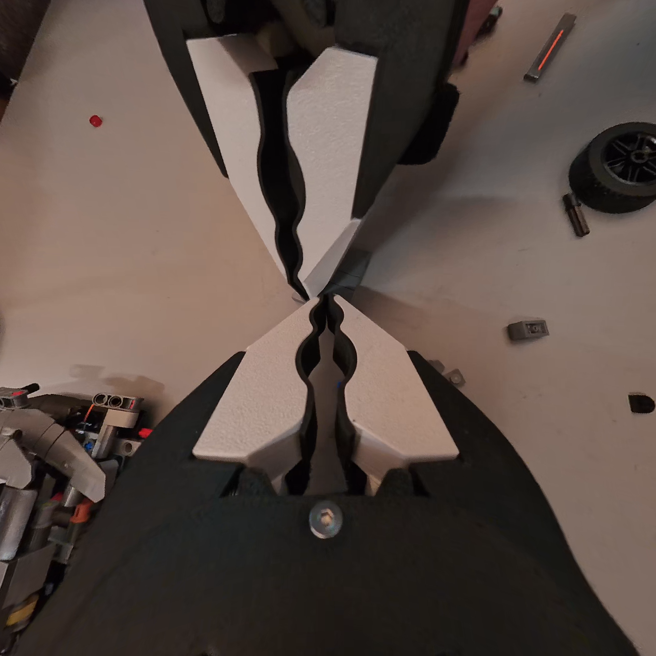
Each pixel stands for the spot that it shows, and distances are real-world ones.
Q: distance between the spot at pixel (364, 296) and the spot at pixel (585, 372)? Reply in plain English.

The distance from the spot at pixel (364, 296) to the spot at pixel (585, 372) is 11.4 centimeters.

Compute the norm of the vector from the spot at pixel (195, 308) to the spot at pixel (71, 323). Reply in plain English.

Measured in 3D, the distance from the spot at pixel (195, 308) to the spot at pixel (71, 323) is 9.0 centimeters.

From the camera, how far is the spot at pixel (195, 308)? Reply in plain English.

Measured from the camera, the spot at pixel (195, 308) is 17.2 centimeters away.

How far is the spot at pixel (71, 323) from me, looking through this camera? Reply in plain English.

The camera's distance to the spot at pixel (71, 323) comes out to 18.4 centimeters.

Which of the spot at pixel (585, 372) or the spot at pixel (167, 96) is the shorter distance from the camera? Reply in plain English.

Comparing the spot at pixel (585, 372) and the spot at pixel (167, 96), the smaller distance from the camera belongs to the spot at pixel (585, 372).

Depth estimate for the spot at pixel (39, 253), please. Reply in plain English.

In this image, the depth of the spot at pixel (39, 253) is roughly 19.9 centimeters.

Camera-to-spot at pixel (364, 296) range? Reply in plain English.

Judging by eye, the spot at pixel (364, 296) is 15.7 centimeters from the camera.

